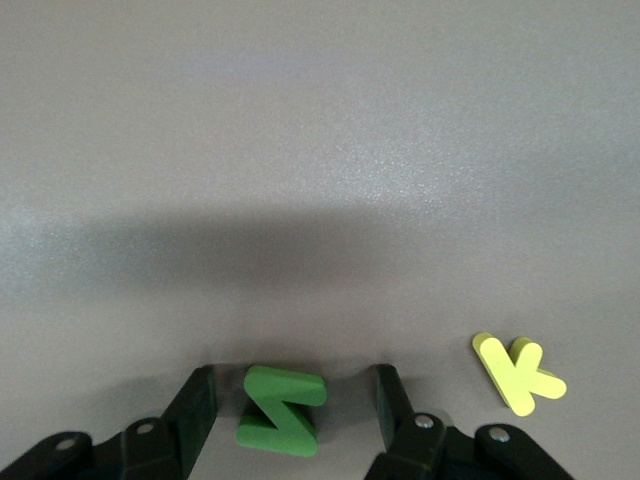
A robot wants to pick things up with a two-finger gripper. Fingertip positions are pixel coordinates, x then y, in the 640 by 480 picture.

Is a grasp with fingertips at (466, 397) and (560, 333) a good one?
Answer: Yes

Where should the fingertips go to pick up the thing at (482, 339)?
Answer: [[465, 396], [560, 333]]

